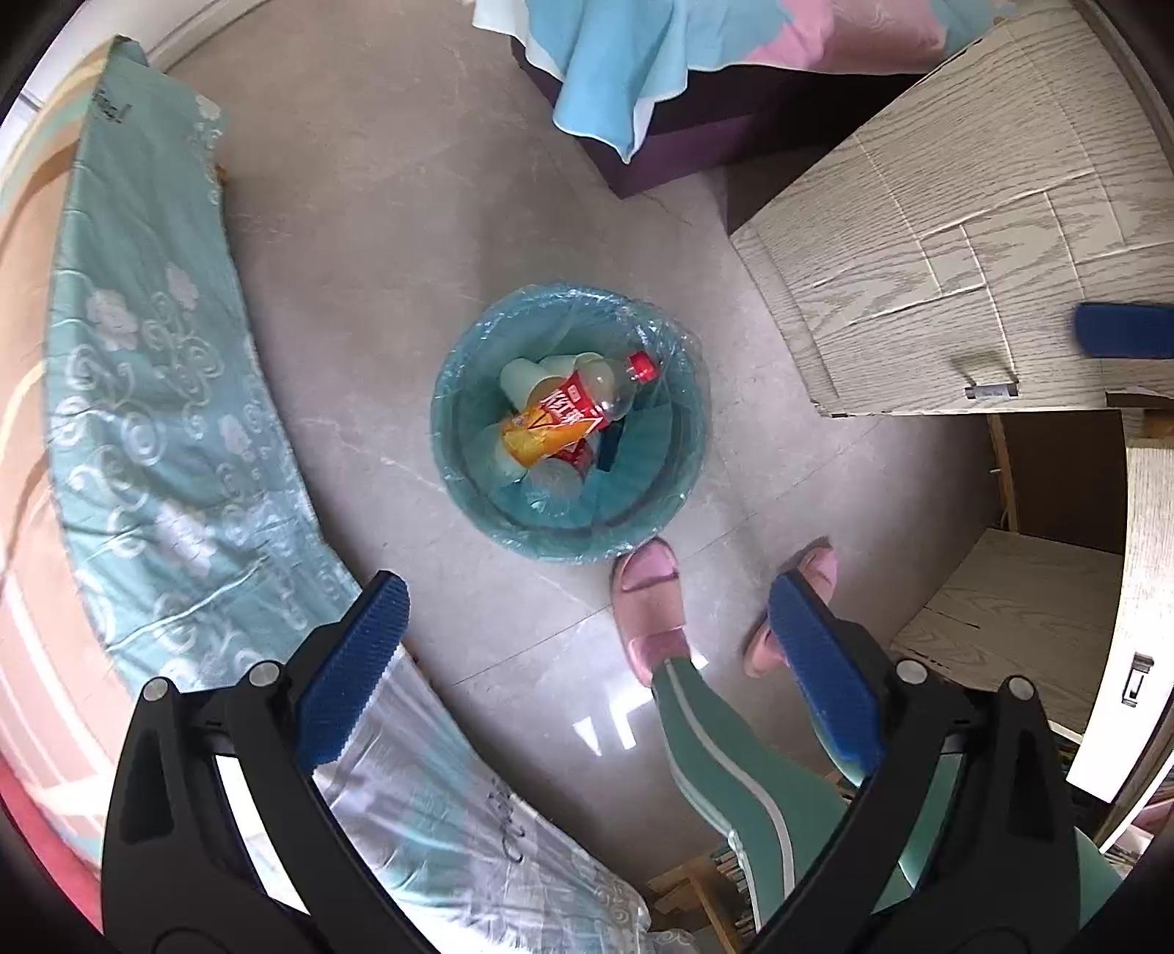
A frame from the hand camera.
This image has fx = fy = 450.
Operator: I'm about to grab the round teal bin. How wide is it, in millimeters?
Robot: 238 millimeters
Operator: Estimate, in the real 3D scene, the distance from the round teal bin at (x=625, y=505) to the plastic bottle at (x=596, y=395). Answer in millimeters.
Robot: 113 millimeters
